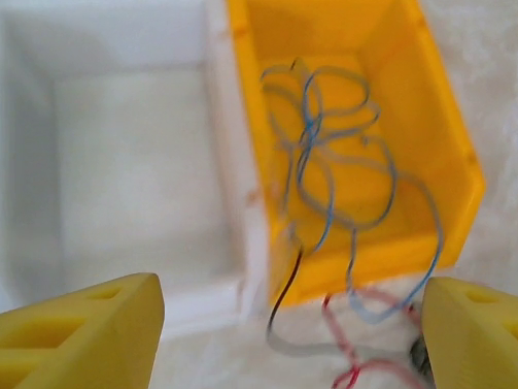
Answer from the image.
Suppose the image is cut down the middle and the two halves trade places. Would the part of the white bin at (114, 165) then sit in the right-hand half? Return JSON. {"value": "yes"}
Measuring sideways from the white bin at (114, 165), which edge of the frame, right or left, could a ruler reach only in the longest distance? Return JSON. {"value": "right"}
